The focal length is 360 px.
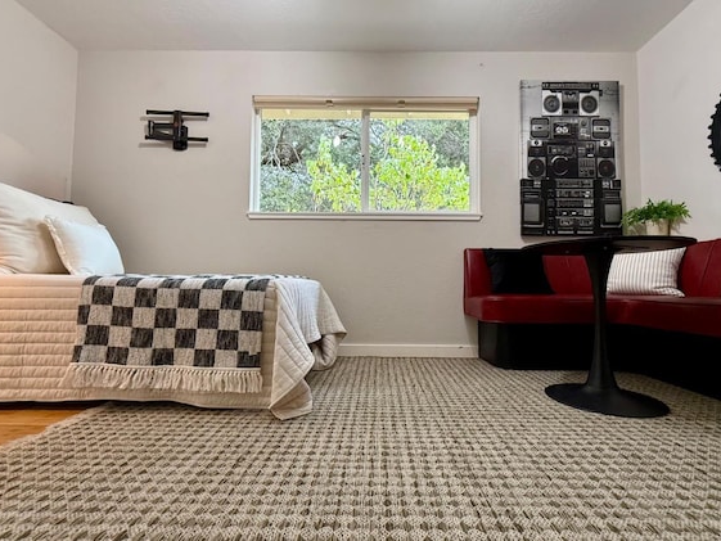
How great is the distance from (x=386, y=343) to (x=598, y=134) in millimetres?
2297

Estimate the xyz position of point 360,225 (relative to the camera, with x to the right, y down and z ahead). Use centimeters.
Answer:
(0, -35, 276)

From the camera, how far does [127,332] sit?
1.42 metres

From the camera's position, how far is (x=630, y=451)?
1.04 metres

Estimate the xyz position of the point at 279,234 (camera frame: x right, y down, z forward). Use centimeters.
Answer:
(-62, -28, 279)

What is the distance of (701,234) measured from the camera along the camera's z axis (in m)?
2.27

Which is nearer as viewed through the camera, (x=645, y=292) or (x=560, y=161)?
(x=645, y=292)

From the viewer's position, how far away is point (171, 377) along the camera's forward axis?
4.59 ft

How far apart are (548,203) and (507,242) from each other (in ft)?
1.37

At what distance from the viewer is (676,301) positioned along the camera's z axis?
1639 millimetres

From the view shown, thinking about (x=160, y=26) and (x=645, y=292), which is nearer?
(x=645, y=292)

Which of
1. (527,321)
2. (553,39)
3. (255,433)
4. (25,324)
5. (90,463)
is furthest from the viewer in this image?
(553,39)

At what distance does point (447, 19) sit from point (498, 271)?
175cm

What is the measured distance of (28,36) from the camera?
249cm

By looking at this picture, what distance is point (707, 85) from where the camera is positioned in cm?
221

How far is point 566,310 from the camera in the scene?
209cm

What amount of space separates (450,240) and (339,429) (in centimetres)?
186

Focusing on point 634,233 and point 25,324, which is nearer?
point 25,324

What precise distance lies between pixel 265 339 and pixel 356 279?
1.41 m

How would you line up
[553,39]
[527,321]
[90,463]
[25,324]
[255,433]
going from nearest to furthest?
[90,463] → [255,433] → [25,324] → [527,321] → [553,39]

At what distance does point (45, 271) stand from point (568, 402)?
249 centimetres

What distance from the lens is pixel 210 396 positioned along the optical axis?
1414 mm

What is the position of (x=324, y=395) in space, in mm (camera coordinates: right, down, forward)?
(-161, 567, 1638)
